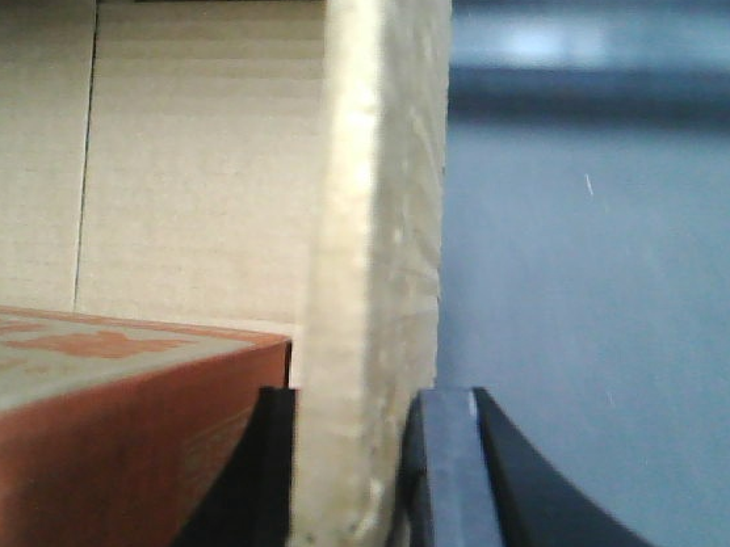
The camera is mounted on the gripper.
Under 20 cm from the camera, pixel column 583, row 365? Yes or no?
no
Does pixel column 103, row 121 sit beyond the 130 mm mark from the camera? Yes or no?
yes
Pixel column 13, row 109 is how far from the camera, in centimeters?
The z-distance from the camera to pixel column 13, row 109 is 29.7 cm.
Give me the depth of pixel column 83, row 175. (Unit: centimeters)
Pixel column 83, row 175 sits 29.2 cm from the camera.
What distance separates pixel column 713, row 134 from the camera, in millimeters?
Looking through the camera, pixel column 713, row 134 is about 543 mm away.
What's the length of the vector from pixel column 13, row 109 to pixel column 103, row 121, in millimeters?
Pixel column 103, row 121 lies at a distance from pixel column 13, row 109 of about 46 mm.
